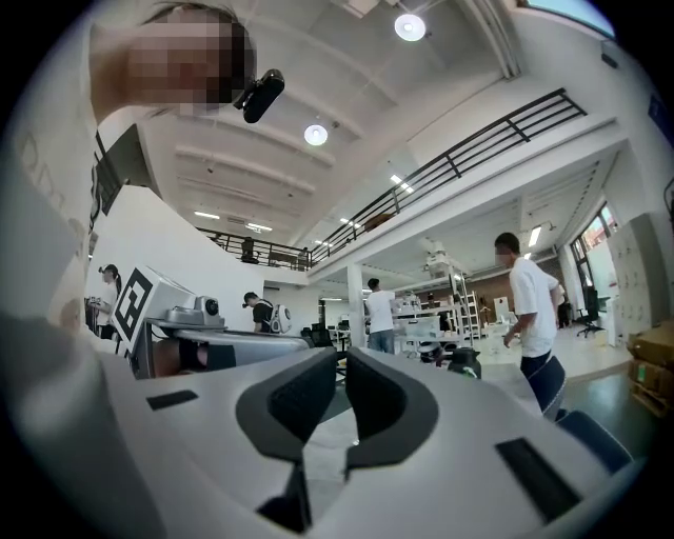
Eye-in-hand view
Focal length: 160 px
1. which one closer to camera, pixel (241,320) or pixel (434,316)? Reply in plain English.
Checking pixel (241,320) against pixel (434,316), the one with less depth is pixel (434,316).
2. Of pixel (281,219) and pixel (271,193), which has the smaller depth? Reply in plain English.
In the depth comparison of pixel (281,219) and pixel (271,193), the closer one is pixel (271,193).
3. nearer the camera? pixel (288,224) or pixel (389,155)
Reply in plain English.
Checking pixel (288,224) against pixel (389,155), the one with less depth is pixel (389,155).
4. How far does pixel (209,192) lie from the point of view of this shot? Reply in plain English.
Seen from the camera, pixel (209,192) lies at a depth of 15.1 feet.
